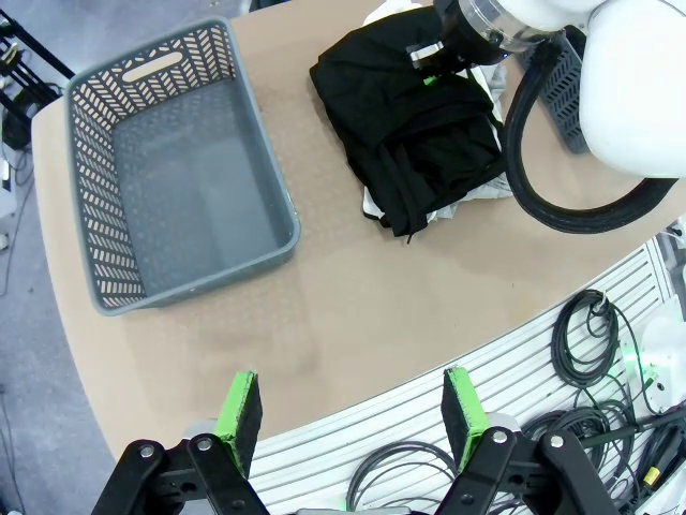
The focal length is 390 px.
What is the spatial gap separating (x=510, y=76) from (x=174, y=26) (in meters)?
1.634

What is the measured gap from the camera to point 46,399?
118.5 cm

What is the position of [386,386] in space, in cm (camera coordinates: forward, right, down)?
(46.1, 5.6, 15.9)

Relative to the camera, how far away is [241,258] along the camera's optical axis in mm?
464

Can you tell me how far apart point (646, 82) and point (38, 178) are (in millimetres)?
714

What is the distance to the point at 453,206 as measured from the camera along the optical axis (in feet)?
1.606

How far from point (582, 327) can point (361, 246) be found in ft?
1.589

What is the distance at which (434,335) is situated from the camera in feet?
1.554

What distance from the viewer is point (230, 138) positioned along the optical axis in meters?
0.485

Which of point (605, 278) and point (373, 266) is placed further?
point (605, 278)

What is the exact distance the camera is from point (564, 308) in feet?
2.071

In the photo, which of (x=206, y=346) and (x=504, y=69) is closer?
(x=206, y=346)

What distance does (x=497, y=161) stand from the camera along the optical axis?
0.456 metres

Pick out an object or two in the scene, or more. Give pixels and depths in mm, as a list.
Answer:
- table (354, 311): 471 mm

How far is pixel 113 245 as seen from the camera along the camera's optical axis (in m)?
0.401

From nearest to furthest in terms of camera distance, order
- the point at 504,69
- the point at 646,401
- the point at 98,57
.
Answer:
the point at 504,69 → the point at 646,401 → the point at 98,57

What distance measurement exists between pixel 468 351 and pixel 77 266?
1.786 ft

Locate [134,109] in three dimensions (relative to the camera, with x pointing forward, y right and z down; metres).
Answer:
(0.472, -0.297, -0.213)
